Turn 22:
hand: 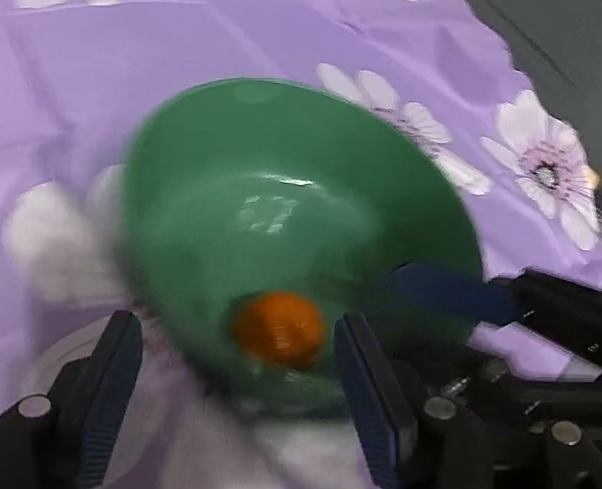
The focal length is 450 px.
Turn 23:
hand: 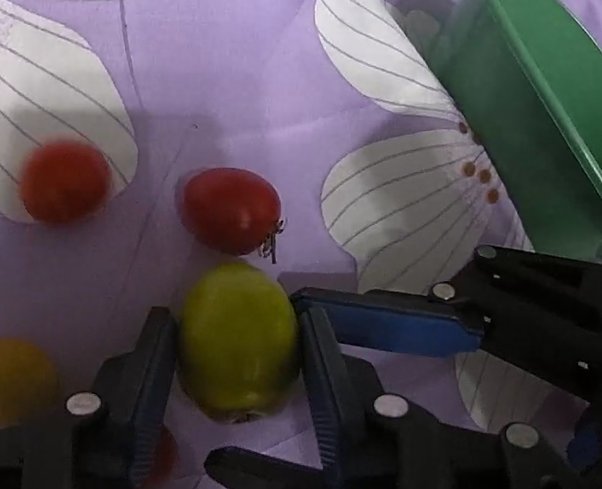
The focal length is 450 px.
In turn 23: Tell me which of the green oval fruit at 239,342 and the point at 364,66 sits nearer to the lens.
the green oval fruit at 239,342
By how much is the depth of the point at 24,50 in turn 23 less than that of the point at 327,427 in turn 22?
82mm
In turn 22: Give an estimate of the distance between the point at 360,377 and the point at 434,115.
roughly 509mm
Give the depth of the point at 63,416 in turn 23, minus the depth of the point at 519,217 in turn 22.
-397mm
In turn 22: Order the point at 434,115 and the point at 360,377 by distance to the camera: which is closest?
the point at 360,377
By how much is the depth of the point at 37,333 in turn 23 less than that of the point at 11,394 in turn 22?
63mm
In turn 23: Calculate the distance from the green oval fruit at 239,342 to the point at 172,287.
roughly 38mm
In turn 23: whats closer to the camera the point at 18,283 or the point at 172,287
the point at 18,283
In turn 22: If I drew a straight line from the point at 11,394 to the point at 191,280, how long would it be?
roughly 115mm
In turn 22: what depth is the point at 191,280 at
roughly 235mm
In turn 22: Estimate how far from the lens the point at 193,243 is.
roughly 251mm
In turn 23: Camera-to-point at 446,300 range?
roughly 135mm
